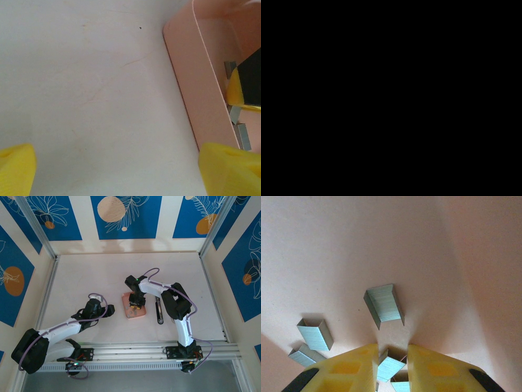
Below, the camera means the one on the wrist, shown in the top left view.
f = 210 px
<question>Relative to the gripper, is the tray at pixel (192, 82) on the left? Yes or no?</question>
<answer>No.</answer>
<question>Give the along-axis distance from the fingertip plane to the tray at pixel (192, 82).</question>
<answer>8.4 centimetres.</answer>
